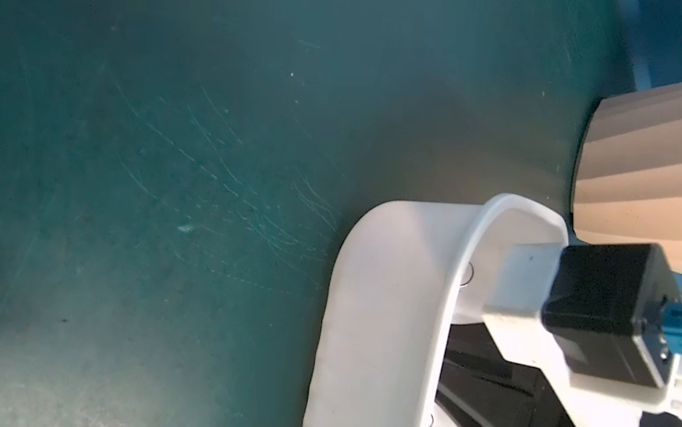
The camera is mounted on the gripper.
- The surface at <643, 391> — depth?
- 14.2 cm
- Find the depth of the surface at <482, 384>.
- 21.1 cm
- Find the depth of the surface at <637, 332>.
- 12.8 cm
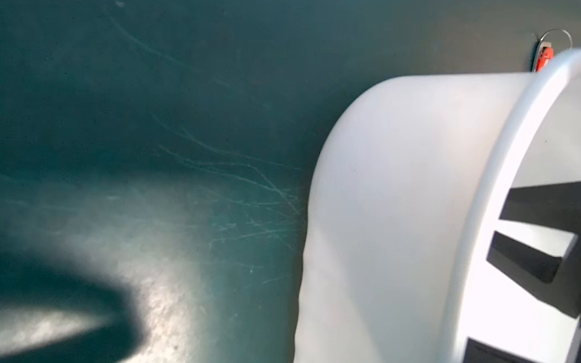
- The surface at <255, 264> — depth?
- 12.4 cm
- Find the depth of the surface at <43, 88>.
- 7.6 cm
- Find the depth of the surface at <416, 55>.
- 14.3 cm
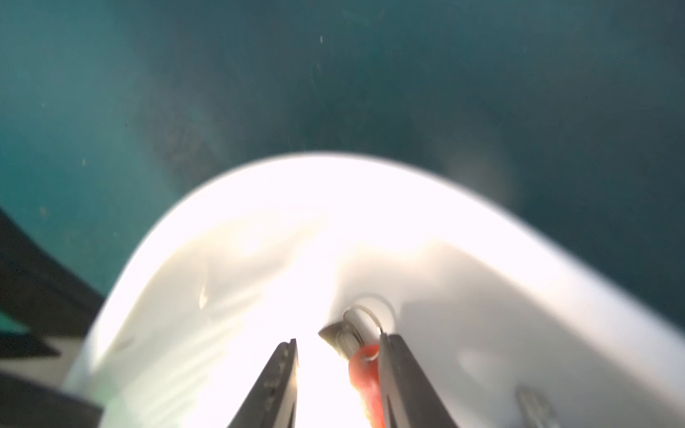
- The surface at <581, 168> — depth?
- 8.9 cm
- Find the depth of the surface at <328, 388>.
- 10.7 cm
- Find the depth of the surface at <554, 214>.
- 9.1 cm
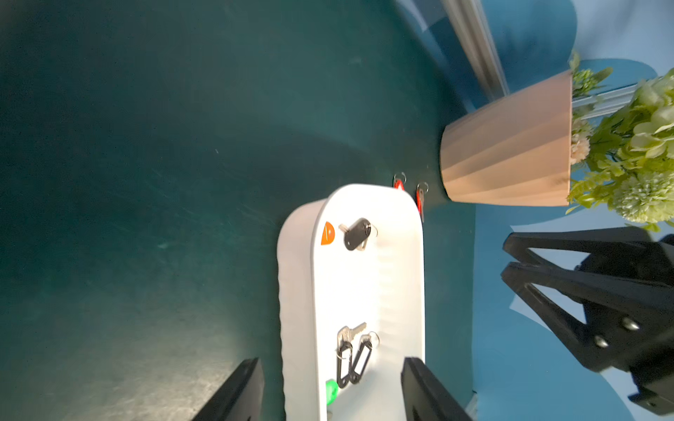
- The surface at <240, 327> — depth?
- 17.9 cm
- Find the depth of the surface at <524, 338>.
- 57.0 cm
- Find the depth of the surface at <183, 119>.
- 15.1 cm
